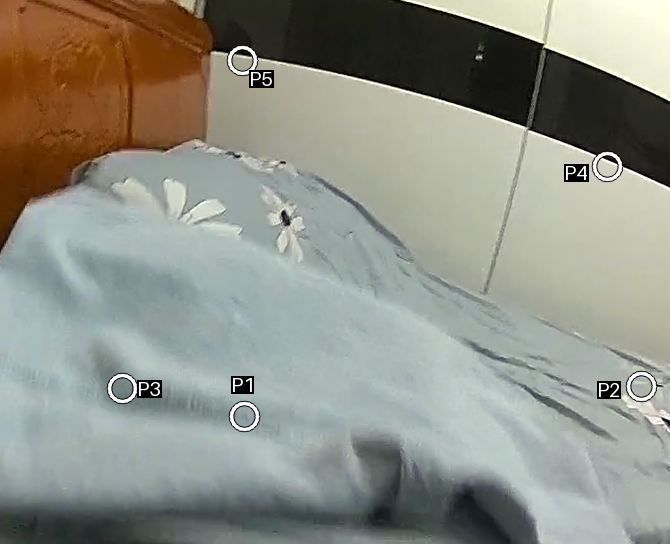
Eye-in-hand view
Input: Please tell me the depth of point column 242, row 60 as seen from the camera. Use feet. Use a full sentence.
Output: In camera coordinates, point column 242, row 60 has a depth of 6.1ft.
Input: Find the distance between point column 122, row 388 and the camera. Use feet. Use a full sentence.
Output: Point column 122, row 388 is at a depth of 0.6ft.
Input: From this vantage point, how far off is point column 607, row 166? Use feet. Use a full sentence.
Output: From the lens, point column 607, row 166 is about 6.2ft away.
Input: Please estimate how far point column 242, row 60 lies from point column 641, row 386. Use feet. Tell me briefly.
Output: Straight-line distance, point column 242, row 60 to point column 641, row 386: 4.8ft.
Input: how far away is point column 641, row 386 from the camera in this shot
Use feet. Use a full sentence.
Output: Measured from the camera, point column 641, row 386 is 4.3ft away.
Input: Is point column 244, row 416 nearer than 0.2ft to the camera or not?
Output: nope
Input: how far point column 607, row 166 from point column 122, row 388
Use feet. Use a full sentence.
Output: The distance of point column 607, row 166 from point column 122, row 388 is about 6.6ft.
